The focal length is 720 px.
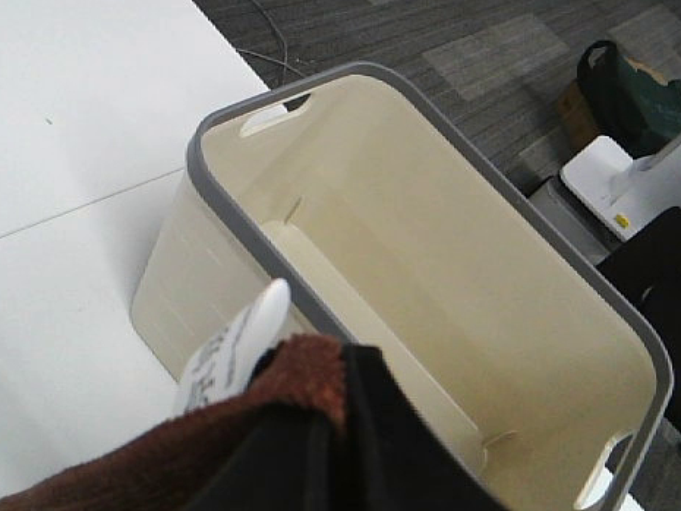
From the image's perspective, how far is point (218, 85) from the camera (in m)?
0.824

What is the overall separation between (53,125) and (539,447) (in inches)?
20.97

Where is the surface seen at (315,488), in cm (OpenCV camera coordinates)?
(-0.3, 2.5, 7.9)

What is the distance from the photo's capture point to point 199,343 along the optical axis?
0.540 m

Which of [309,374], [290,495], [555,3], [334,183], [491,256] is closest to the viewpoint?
[290,495]

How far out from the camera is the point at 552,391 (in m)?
0.649

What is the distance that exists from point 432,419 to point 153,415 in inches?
10.47

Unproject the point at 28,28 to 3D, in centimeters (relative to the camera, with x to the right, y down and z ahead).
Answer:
(-32.0, -23.3, 73.1)

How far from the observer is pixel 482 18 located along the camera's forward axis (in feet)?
9.762

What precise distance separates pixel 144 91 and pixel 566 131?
2305 millimetres

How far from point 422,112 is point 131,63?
0.349 m

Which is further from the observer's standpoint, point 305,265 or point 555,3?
point 555,3

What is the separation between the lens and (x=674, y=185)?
218.6cm

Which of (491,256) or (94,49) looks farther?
(94,49)

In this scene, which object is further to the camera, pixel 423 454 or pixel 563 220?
pixel 563 220

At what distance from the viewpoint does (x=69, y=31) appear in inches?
29.76

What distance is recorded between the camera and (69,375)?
1.821 feet

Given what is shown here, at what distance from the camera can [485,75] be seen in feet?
8.909

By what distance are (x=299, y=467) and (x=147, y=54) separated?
30.75 inches

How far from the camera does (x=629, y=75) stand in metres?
2.730

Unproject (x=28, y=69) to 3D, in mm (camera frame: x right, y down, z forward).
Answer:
(-306, -182, 700)

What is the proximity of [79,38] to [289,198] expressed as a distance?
0.289m

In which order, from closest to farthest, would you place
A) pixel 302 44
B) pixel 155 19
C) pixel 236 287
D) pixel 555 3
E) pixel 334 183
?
1. pixel 236 287
2. pixel 334 183
3. pixel 155 19
4. pixel 302 44
5. pixel 555 3
